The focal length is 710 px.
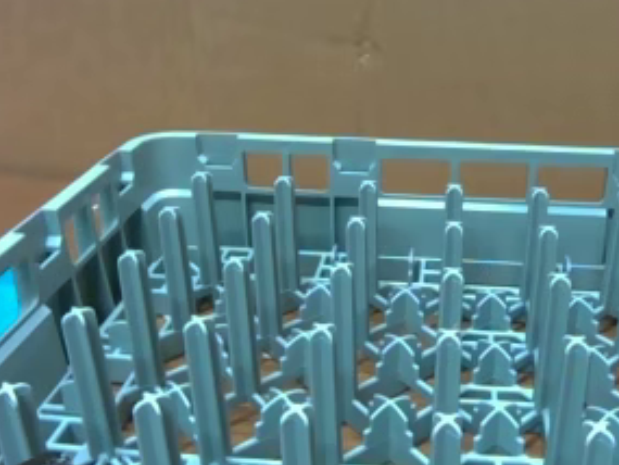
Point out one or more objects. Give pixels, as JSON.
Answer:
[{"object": "dish rack", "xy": [465, 390]}]

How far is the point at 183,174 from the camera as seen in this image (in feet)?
1.66

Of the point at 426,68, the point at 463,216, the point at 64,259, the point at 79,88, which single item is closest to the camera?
the point at 64,259

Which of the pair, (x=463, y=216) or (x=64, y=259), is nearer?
(x=64, y=259)

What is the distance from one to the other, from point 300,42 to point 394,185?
146 millimetres

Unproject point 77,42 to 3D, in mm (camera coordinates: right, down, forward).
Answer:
(-202, -168, 659)

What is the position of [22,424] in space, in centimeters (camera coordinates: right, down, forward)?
(-13.3, 9.1, 35.5)

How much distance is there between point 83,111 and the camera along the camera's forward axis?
0.69m

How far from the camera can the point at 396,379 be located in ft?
1.34

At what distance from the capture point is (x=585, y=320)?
421 millimetres

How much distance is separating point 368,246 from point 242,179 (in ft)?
0.34

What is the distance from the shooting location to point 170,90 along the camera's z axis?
0.65 meters

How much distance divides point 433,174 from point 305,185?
15.2 cm

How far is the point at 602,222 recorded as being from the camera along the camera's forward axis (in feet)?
1.50

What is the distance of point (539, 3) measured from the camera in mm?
534

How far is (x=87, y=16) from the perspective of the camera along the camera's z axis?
0.65 meters

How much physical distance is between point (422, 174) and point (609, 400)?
0.930 feet

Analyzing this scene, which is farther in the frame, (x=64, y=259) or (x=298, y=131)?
(x=298, y=131)
